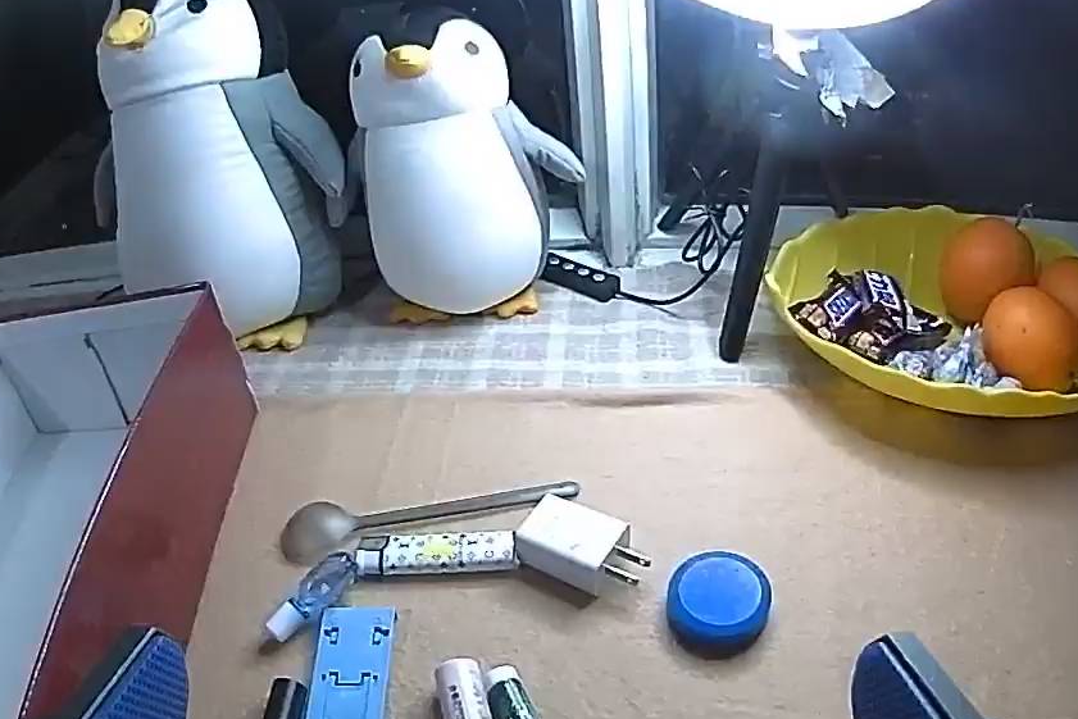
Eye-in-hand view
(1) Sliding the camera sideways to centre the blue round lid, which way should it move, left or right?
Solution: Right.
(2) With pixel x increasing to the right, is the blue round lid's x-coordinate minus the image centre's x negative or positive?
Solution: Positive.
